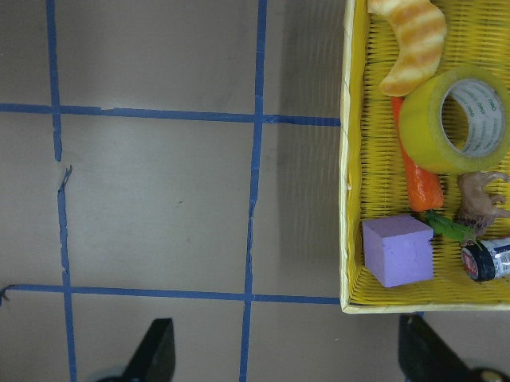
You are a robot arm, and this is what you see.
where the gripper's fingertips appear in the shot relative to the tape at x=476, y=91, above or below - below
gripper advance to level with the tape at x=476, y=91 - 9.9 inches
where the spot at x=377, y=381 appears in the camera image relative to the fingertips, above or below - below
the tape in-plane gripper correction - right 8.7 inches; up 5.6 inches
